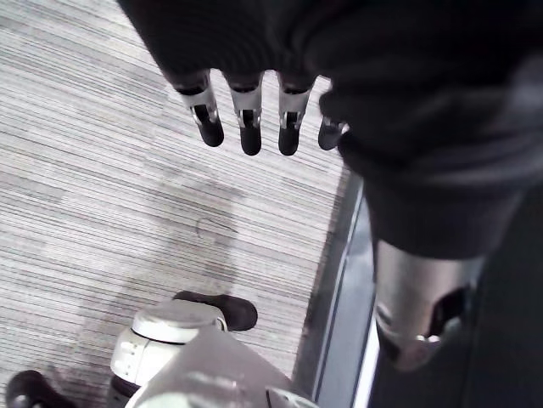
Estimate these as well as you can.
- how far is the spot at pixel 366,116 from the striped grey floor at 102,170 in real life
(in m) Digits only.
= 0.607
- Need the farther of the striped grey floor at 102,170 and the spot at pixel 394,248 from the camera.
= striped grey floor at 102,170
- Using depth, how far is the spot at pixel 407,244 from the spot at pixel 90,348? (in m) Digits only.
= 0.633
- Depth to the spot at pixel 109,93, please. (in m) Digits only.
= 0.541
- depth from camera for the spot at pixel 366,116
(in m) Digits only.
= 0.062
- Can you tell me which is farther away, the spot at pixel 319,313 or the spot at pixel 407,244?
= spot at pixel 319,313
